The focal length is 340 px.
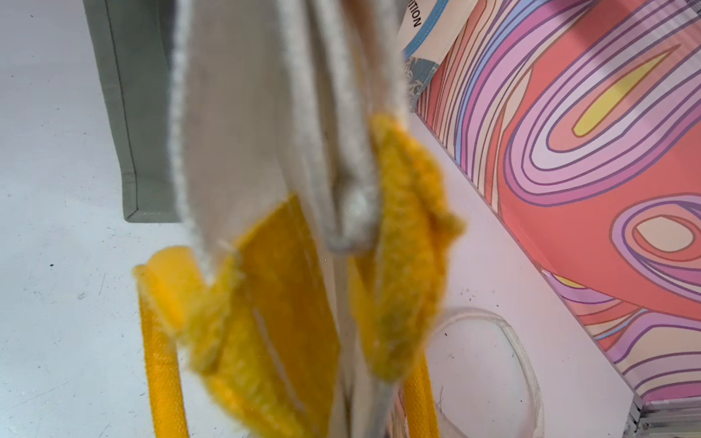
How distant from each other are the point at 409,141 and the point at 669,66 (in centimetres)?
60.3

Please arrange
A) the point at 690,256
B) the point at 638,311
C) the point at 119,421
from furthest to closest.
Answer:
the point at 638,311 > the point at 690,256 > the point at 119,421

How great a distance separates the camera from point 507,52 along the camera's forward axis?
59.0cm

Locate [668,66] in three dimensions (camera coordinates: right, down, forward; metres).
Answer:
(0.431, -0.192, 0.458)

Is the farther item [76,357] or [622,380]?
[622,380]

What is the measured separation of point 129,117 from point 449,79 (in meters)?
0.562

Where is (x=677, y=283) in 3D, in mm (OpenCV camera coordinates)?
(514, 95, 521)

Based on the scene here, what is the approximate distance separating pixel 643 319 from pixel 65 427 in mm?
795

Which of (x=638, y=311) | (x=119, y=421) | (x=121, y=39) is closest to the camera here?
(x=121, y=39)

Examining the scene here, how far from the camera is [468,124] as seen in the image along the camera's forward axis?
26.78 inches

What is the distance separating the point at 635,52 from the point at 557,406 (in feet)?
1.618

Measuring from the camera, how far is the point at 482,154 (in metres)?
0.678

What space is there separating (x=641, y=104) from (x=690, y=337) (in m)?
0.355

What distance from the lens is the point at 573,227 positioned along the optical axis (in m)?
0.603

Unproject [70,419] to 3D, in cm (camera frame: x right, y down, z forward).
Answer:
(-23.8, 16.0, 29.0)

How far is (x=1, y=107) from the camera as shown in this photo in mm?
385

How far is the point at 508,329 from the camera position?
1.733ft

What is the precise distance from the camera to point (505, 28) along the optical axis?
1.907 feet

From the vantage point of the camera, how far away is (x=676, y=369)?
1.831 ft

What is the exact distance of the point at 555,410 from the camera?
1.645 feet

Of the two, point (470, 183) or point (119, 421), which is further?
point (470, 183)

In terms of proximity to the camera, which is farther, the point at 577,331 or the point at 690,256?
the point at 577,331

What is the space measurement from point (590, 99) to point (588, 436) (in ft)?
1.591
